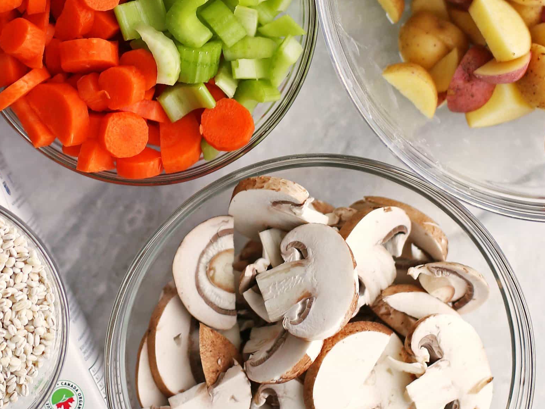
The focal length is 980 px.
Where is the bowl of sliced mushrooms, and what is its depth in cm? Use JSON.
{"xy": [321, 364], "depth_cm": 36.9}
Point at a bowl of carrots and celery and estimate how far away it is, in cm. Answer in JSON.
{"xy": [142, 11], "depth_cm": 39.5}
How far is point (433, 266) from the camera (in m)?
0.393
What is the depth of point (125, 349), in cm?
42.5
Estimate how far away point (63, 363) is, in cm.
40.1
